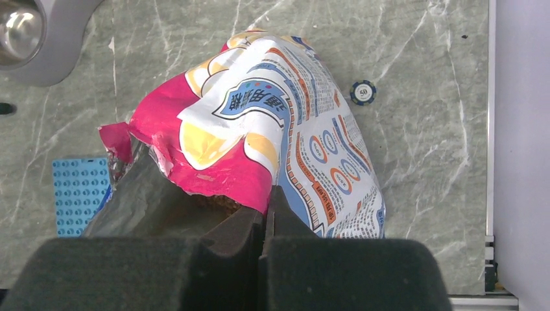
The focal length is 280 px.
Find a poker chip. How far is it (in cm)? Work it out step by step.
Position in the image: (363, 90)
Edge pixels: (350, 92), (375, 92)
Span in the image = 375 - 350 = 25 px
True span: about 3.9 cm
Depth = focal length * true span / span in the image = 280 * 3.9 / 25 = 43.7 cm
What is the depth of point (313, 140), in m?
0.22
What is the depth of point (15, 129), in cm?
47.9
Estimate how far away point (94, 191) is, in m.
0.46
